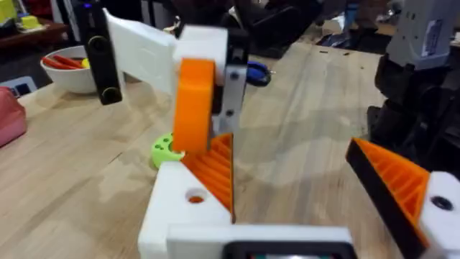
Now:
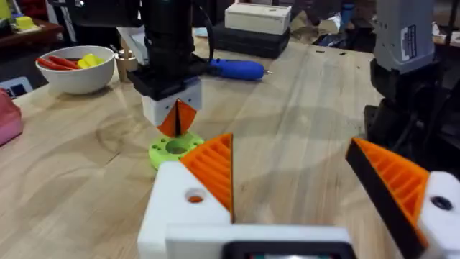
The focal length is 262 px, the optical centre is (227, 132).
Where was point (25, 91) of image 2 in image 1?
[29, 91]
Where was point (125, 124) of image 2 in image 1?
[128, 124]
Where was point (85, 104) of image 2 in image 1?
[89, 104]
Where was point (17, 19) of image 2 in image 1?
[23, 18]
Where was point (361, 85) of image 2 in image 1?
[364, 86]
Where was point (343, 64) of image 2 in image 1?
[346, 64]
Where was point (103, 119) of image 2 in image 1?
[105, 118]
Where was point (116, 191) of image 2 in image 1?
[117, 191]
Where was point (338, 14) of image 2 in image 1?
[342, 14]
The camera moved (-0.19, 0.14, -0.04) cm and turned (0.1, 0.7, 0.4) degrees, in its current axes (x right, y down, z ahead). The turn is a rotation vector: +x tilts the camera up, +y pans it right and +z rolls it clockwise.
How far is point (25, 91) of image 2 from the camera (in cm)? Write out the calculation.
Match in image 1: (29, 91)
Lens distortion: small
With the camera's turn undone = (29, 91) rotated by (-0.1, -0.7, -0.4) degrees = (24, 92)
Shift in x = 24 - 25 = -1 px, too small to triangulate
Estimated depth ≈ 133.2 cm
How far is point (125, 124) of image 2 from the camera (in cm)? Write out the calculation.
Match in image 1: (128, 124)
Lens distortion: small
With the camera's turn undone = (128, 124) rotated by (-0.1, -0.7, -0.4) degrees = (124, 125)
Shift in x = 124 - 125 = -1 px, too small to triangulate
Estimated depth ≈ 49.0 cm
